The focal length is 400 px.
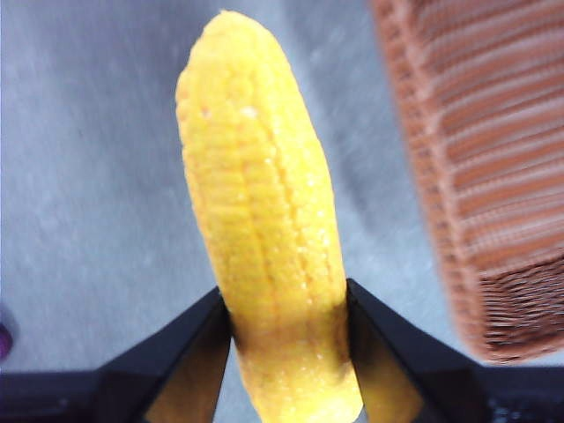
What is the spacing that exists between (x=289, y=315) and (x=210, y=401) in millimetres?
46

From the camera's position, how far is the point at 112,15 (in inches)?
16.39

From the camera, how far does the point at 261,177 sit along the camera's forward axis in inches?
5.79

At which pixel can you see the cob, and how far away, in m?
(265,221), 0.151 m

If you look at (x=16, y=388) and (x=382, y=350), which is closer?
(x=16, y=388)

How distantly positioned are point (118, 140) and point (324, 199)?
1.018 feet

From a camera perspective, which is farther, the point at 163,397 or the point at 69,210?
the point at 69,210

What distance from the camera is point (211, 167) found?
148 millimetres

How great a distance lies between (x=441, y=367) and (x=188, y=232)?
0.32m

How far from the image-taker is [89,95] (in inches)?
15.74

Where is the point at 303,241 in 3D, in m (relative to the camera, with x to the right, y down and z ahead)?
(0.006, 0.011, 0.154)

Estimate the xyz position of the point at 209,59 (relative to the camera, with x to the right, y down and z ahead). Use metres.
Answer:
(-0.029, -0.055, 0.144)

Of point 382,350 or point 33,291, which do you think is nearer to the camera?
point 382,350

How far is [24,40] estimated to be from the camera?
1.299ft

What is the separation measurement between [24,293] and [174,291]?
0.13 m

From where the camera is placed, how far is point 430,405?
0.11 metres

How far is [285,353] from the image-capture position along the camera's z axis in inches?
6.44

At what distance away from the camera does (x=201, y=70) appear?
0.474 ft
